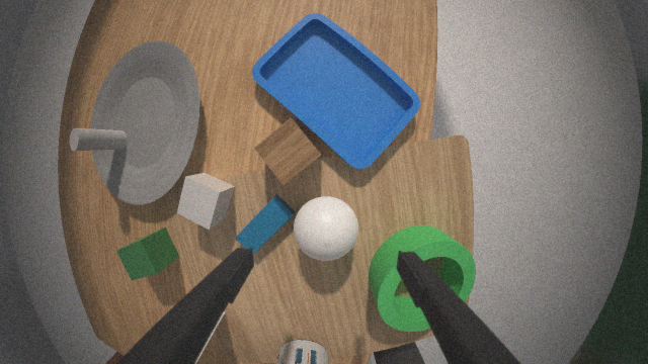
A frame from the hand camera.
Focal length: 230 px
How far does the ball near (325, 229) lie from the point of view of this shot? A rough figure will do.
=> about 173mm
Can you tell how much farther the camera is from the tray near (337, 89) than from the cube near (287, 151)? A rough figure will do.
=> about 28mm
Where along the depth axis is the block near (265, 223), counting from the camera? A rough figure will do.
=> about 215mm
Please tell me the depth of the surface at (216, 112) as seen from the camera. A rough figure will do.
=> about 215mm
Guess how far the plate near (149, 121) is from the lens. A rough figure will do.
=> about 210mm
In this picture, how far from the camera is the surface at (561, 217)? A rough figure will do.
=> about 971mm
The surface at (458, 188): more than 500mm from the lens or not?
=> no
